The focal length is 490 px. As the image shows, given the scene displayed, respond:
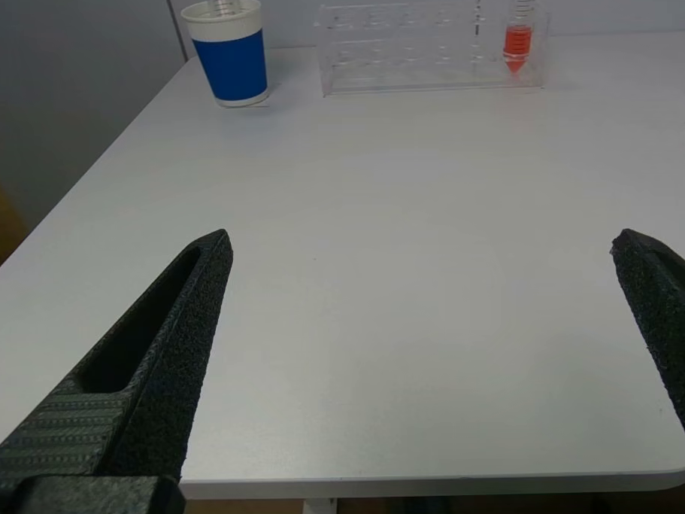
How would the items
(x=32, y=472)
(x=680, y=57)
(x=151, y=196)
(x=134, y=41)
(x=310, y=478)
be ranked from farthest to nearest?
(x=134, y=41) > (x=680, y=57) > (x=151, y=196) > (x=310, y=478) > (x=32, y=472)

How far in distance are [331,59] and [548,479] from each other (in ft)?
1.565

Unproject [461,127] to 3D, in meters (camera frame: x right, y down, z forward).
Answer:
(0.113, -0.123, 0.452)

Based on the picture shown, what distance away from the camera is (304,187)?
15.87 inches

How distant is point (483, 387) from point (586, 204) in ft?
0.604

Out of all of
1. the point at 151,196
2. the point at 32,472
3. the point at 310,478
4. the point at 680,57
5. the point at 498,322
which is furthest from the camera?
the point at 680,57

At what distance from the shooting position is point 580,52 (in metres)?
0.575

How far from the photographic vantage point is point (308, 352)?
0.895 ft

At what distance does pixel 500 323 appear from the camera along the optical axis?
0.270 m

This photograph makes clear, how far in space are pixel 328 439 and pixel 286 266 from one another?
0.132m

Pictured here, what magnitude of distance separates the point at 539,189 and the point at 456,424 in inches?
8.45

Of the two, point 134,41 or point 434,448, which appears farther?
point 134,41

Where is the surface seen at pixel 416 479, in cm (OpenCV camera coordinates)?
(3.3, 9.8, 21.2)

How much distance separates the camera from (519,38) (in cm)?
48.4

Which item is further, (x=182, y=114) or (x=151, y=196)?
(x=182, y=114)

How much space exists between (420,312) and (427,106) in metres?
0.284

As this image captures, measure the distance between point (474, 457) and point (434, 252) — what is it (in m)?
0.144

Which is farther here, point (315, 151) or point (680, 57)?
point (680, 57)

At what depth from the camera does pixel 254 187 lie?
0.412 meters

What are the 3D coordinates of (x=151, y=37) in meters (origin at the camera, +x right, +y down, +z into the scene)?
(-0.278, -0.322, 0.735)

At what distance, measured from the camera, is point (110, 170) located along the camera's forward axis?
46.2 centimetres

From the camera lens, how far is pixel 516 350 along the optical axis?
10.03 inches

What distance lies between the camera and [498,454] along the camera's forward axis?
0.699 ft
